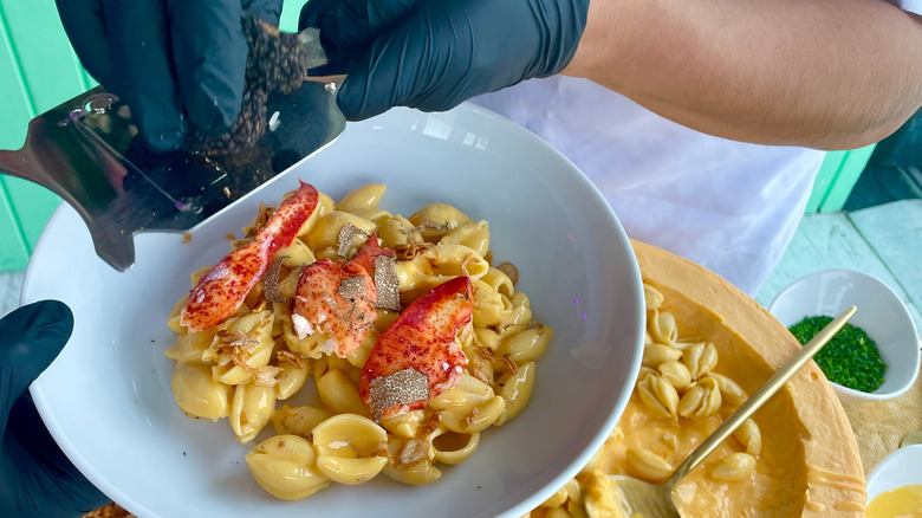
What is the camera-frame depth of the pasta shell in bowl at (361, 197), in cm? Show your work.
Opposite edges: (338, 203), (383, 194)
Physical size across the line of sight ≈ 2.4 cm
Size in the image = √((383 − 338)² + (203 − 194)²) = 46 px
Focal length ≈ 770 px
Depth = focal length × physical size / size in the image = 770 × 2.4 / 46 = 40.2 cm
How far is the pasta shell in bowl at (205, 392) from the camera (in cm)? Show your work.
Opposite edges: (171, 390), (232, 390)
Physical size across the line of sight ≈ 2.5 cm
Size in the image = 232 − 171 = 61 px
Depth = focal length × physical size / size in the image = 770 × 2.5 / 61 = 31.6 cm
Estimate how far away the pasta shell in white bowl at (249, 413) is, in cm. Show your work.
Opposite edges: (249, 381), (249, 441)
Physical size across the line of sight ≈ 2.5 cm
Size in the image = 441 − 381 = 60 px
Depth = focal length × physical size / size in the image = 770 × 2.5 / 60 = 32.1 cm
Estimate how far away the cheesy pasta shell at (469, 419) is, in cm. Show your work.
Opposite edges: (440, 423), (505, 406)
Physical size across the line of sight ≈ 2.8 cm
Size in the image = √((505 − 440)² + (423 − 406)²) = 67 px
Depth = focal length × physical size / size in the image = 770 × 2.8 / 67 = 32.2 cm
